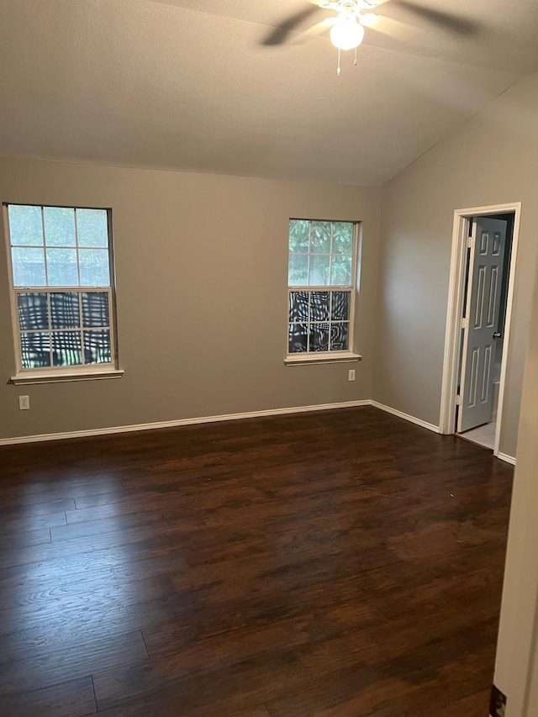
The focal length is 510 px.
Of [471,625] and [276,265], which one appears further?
[276,265]

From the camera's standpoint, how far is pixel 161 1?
2.82 metres

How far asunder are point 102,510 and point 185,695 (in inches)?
63.0

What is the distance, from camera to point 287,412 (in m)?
5.38

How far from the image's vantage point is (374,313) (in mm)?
5582

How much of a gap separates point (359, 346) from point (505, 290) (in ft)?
5.52

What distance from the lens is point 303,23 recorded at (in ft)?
9.95

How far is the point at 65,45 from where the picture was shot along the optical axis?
3.08 meters

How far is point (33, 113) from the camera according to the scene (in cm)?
360

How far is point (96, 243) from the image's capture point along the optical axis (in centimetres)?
446

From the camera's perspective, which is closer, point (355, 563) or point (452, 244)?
point (355, 563)

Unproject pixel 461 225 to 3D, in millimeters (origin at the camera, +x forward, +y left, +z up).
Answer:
(4453, -1669, 1149)

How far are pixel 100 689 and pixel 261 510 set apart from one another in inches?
59.4

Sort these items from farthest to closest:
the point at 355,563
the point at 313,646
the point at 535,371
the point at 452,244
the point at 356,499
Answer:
1. the point at 452,244
2. the point at 356,499
3. the point at 355,563
4. the point at 313,646
5. the point at 535,371

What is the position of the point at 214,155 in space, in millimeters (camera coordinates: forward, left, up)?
(4434, 467, 1744)

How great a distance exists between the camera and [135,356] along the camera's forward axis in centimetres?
467

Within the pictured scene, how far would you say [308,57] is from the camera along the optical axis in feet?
11.2

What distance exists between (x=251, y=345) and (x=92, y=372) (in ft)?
4.98

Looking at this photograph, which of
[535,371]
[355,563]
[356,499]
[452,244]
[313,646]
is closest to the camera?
[535,371]

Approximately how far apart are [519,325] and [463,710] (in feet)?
9.27

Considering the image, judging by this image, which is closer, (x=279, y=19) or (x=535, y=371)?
(x=535, y=371)

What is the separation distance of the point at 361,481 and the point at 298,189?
9.45 ft

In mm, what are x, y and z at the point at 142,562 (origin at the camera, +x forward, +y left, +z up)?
(2678, 658, -1062)
